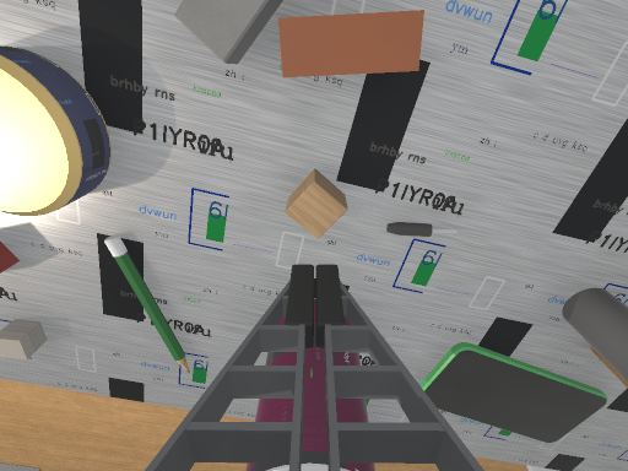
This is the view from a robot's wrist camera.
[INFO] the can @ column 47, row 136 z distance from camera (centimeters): 16
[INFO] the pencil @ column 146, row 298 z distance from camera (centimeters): 24
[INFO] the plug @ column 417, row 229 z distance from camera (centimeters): 21
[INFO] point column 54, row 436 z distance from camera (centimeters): 194
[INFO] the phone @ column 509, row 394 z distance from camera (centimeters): 28
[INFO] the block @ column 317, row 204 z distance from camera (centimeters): 18
